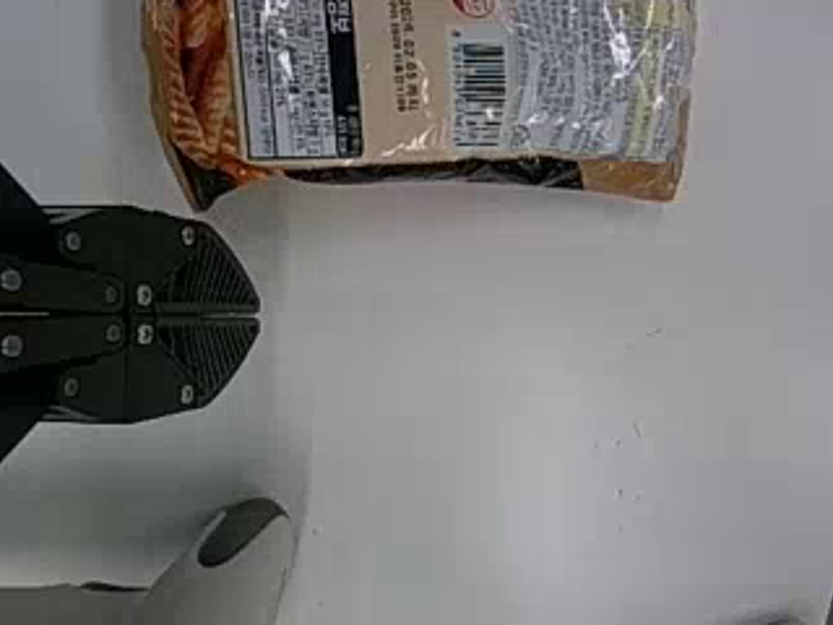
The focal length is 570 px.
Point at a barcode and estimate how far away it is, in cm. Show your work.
Pixel: (480, 66)
Opposite edges: (478, 37), (478, 147)
Size in pixels = 147 - 37 = 110 px
Physical size ≈ 3.7 cm
Depth = focal length × physical size / size in pixels = 570 × 3.7 / 110 = 19.2 cm
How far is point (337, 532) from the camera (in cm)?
24.4
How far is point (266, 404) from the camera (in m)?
0.222
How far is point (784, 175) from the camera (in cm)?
30.0
